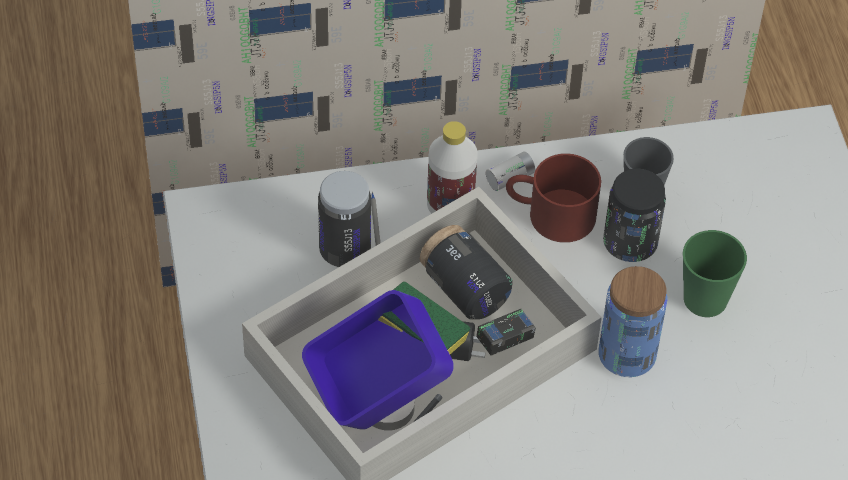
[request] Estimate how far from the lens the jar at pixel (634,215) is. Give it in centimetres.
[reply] 297
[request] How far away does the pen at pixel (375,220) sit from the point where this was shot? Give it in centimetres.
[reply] 308
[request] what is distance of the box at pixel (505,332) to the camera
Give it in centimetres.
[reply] 291
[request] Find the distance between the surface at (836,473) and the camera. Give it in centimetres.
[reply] 287
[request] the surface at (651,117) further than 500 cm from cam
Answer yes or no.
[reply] No
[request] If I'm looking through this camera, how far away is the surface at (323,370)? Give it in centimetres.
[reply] 289
